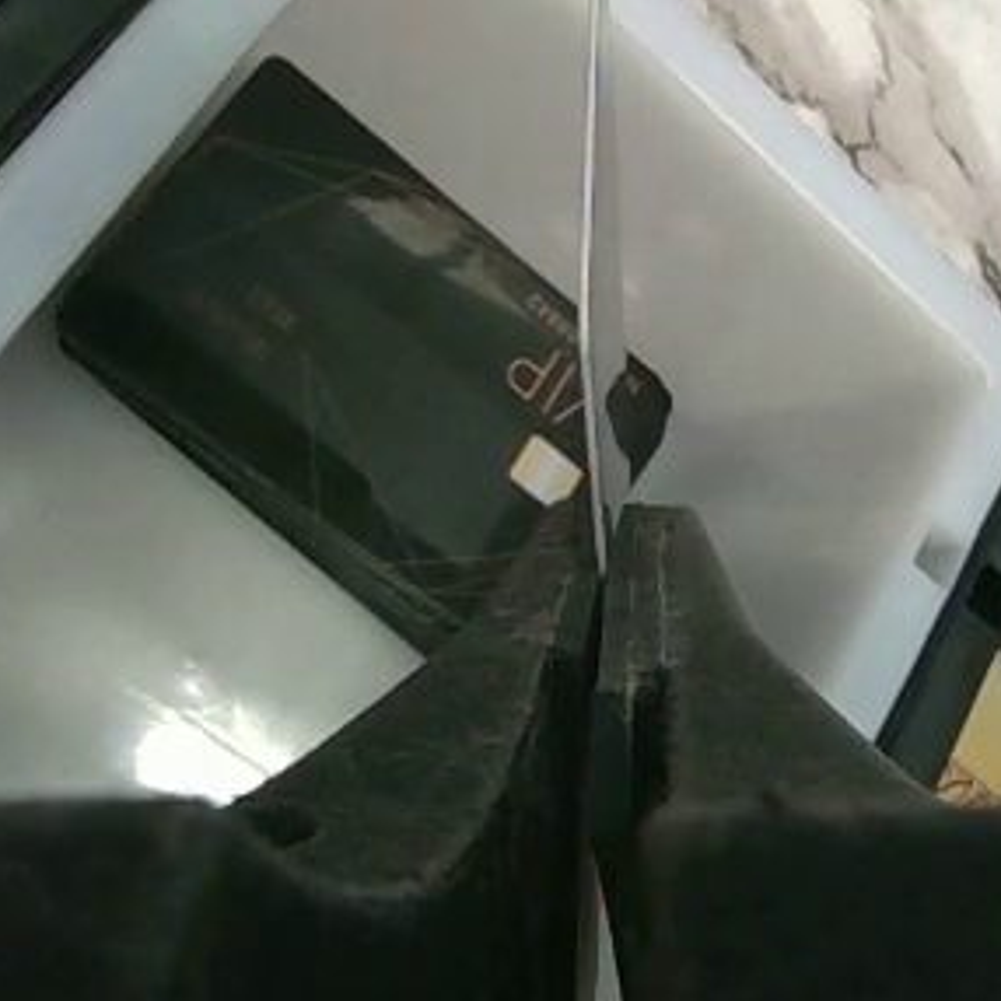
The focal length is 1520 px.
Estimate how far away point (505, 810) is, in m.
0.076
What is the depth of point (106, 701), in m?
0.215
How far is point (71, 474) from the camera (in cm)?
21.6
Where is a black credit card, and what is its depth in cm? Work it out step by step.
Position in the image: (302, 313)
Endpoints: (236, 491), (468, 216)
Size in pixels = sqrt((468 - 236)**2 + (491 - 216)**2) = 360 px
Physical size ~ 5.7 cm
Distance = focal length * physical size / size in pixels = 1520 * 5.7 / 360 = 24.1 cm
